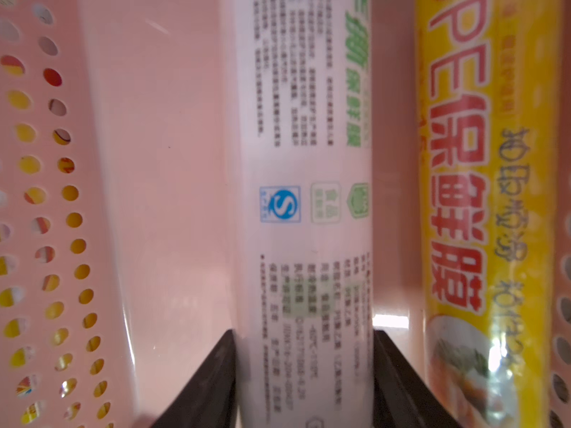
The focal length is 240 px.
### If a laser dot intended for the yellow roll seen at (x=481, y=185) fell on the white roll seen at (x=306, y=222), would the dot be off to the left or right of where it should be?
left

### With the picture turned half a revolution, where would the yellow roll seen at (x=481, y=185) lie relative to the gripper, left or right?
left

